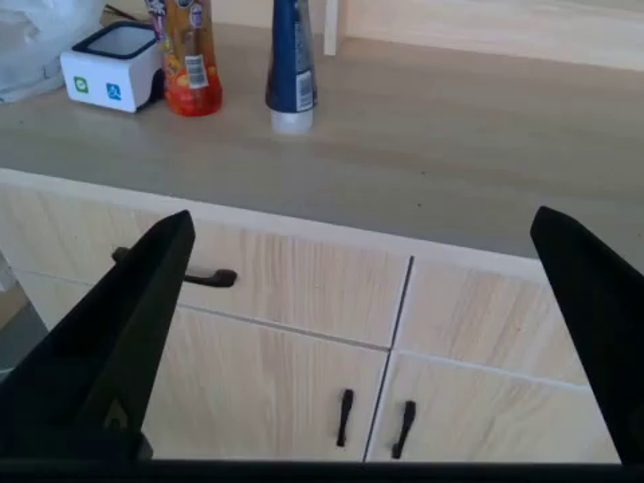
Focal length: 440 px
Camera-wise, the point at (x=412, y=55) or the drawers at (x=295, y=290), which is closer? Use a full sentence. Between the point at (x=412, y=55) and the drawers at (x=295, y=290), the one more in the foreground is the drawers at (x=295, y=290).
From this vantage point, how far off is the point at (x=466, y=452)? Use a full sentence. The point at (x=466, y=452) lies at roughly 61.8 cm from the camera.
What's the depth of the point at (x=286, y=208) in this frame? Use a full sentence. From the look of it, the point at (x=286, y=208) is 39.1 cm from the camera.
